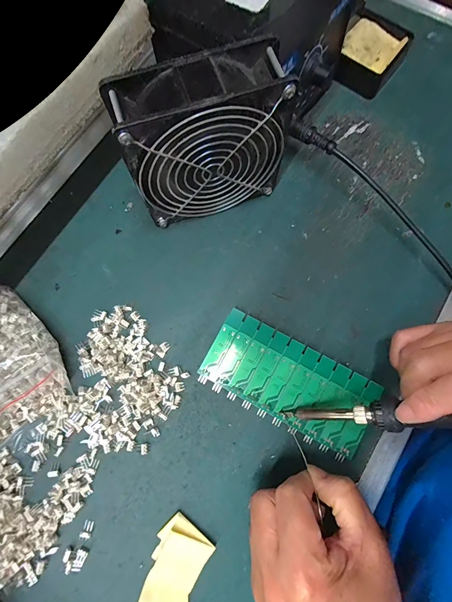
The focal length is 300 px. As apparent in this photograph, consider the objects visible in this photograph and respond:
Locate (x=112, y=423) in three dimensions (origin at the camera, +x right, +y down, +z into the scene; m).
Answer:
(-0.092, 0.099, 0.244)

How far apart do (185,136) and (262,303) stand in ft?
0.481

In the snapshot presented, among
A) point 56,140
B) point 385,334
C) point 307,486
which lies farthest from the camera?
point 385,334

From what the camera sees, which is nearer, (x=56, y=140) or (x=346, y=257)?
(x=56, y=140)

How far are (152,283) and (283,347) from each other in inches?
5.13

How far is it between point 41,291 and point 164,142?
176mm

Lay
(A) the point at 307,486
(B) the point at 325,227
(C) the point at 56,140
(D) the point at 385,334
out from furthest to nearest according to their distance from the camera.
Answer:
(B) the point at 325,227 → (D) the point at 385,334 → (C) the point at 56,140 → (A) the point at 307,486

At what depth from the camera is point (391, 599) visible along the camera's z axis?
0.170m

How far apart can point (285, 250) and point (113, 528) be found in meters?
0.270

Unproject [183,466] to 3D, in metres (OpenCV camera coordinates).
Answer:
(-0.034, 0.133, 0.241)

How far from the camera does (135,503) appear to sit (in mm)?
235

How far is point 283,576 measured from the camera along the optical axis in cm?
16.7

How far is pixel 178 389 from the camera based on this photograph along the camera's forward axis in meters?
0.253

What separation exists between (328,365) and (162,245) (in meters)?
0.182

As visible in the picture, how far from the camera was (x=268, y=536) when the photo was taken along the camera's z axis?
0.182 meters

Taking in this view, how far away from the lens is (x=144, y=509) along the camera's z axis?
0.235 metres

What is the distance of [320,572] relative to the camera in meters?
0.161

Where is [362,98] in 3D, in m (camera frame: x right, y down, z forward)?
(0.145, -0.215, 0.320)

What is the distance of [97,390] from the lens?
0.249 m

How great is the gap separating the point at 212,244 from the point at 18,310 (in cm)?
17.5

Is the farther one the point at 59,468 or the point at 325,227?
the point at 325,227

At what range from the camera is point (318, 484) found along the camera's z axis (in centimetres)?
20.4

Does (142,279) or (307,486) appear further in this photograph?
(142,279)
